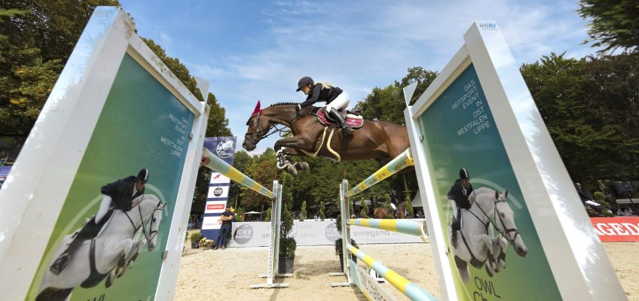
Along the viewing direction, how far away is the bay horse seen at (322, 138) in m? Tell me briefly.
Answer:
The bay horse seen at (322, 138) sits about 3.92 m away.
